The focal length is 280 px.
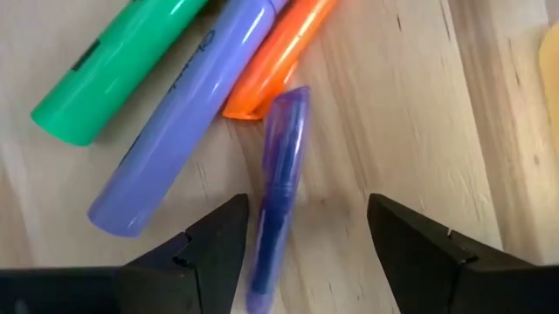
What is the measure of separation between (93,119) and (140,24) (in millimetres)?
32

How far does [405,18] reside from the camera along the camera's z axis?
0.359ft

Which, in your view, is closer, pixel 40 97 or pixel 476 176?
pixel 40 97

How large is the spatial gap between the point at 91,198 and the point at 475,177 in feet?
0.490

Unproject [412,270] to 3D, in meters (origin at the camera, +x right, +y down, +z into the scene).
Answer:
(0.036, 0.030, 0.076)

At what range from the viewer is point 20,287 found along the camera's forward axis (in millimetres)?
37

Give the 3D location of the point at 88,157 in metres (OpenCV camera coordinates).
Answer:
(-0.067, 0.000, 0.098)

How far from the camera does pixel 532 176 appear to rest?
12.0 centimetres

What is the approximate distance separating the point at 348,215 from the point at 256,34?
0.074m

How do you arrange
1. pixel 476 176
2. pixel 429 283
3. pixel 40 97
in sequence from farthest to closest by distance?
pixel 476 176, pixel 40 97, pixel 429 283

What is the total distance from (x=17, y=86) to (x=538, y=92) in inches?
7.78

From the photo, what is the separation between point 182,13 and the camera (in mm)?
88

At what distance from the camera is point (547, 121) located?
119 millimetres

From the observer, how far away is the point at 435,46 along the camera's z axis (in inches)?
4.39

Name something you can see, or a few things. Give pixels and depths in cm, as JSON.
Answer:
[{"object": "green marker", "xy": [114, 64], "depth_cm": 8.3}, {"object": "lilac marker", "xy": [188, 114], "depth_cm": 8.5}, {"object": "purple marker", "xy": [278, 187], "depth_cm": 9.7}, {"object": "orange marker", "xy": [279, 56], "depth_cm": 9.6}]

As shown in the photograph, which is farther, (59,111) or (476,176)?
(476,176)

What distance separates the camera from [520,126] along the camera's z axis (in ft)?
0.388

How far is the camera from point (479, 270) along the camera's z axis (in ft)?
0.178
